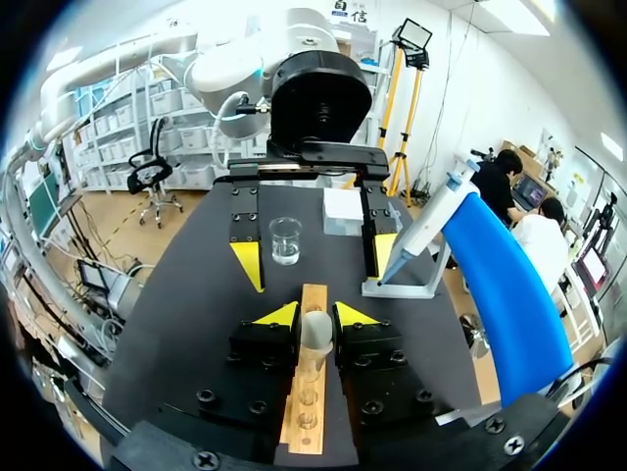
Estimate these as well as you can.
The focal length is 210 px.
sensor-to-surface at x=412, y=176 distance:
92.8 in
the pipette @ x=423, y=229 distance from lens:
9.2 in
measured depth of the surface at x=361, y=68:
49.3 in
